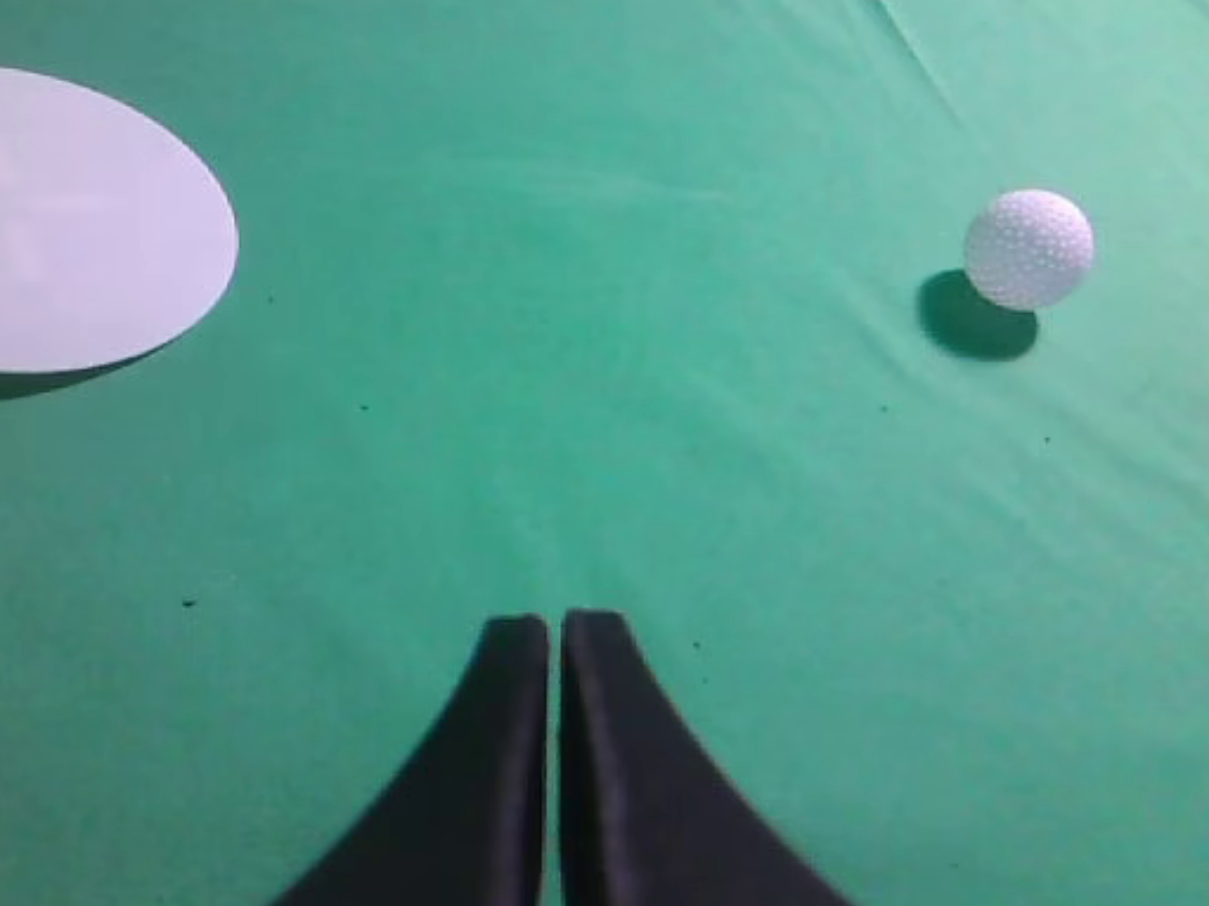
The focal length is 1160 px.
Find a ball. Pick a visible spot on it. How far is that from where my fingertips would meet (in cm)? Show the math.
Where the fingertips would meet: pixel (563, 704), depth: about 12.0 cm
Ball: pixel (1028, 259), depth: about 37.3 cm
Forward = object depth - fingertip depth = 37.3 - 12.0 = 25.3 cm
Right of the fingertips: about 15.3 cm
Down from the fingertips: about -7.6 cm
Total distance = sqrt(forward^2 + right^2 + down^2) = sqrt(25.3^2 + 15.3^2 + (-7.6)^2) = 30.5 cm
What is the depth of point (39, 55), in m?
0.373
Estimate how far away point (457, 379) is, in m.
0.317
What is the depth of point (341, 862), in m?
0.075
